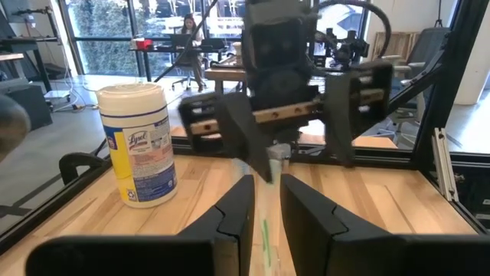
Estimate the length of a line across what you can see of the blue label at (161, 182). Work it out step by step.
Actual size: about 7.3 cm
Opposite edges: (136, 192), (175, 177)
Size in pixels = sqrt((175 - 136)^2 + (192 - 177)^2) = 42 px
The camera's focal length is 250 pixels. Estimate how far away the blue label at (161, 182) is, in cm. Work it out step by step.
Depth = focal length * actual size / size in pixels = 250 * 7.3 / 42 = 43.5 cm
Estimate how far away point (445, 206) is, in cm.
46.7
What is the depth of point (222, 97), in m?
0.197
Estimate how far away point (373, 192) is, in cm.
50.5
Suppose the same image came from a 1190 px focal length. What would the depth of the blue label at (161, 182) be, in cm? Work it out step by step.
Depth = focal length * actual size / size in pixels = 1190 * 7.3 / 42 = 206.8 cm
